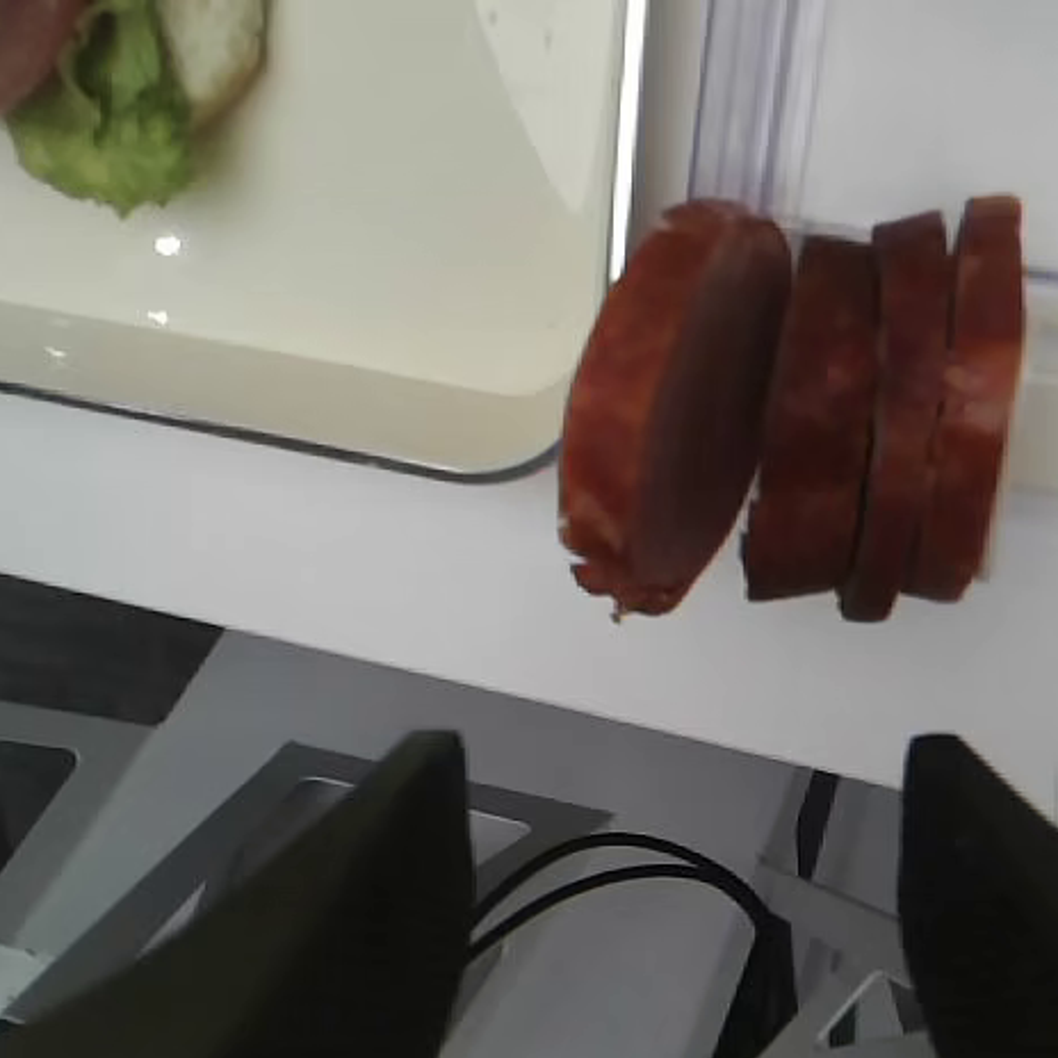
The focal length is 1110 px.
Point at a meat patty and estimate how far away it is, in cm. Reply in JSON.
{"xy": [664, 416], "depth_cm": 15.5}
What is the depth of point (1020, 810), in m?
0.098
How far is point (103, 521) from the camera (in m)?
0.263
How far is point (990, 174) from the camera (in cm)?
19.4
